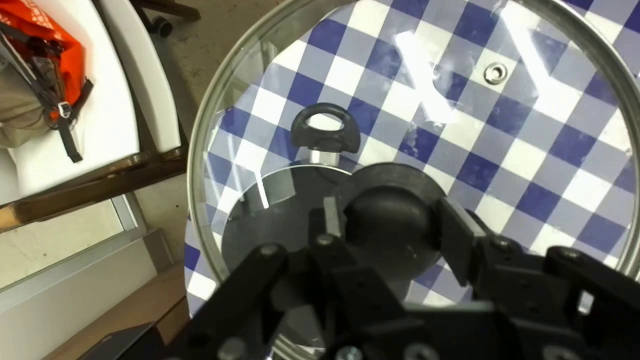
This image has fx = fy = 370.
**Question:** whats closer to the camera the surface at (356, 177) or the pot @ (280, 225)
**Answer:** The surface at (356, 177)

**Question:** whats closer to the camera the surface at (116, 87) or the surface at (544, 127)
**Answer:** The surface at (544, 127)

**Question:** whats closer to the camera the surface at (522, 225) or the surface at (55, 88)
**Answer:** The surface at (522, 225)

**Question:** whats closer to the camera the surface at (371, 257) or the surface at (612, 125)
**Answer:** The surface at (371, 257)

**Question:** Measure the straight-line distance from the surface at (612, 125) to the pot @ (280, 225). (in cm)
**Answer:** 46.5 cm

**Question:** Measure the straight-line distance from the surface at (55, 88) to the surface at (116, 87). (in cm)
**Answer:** 14.3 cm

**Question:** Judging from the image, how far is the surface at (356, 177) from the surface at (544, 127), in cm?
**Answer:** 40.9 cm

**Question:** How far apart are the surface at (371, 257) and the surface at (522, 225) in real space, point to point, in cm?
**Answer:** 42.1 cm

